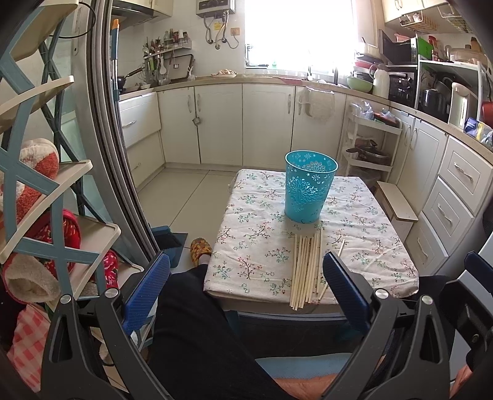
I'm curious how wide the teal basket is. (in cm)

10.8

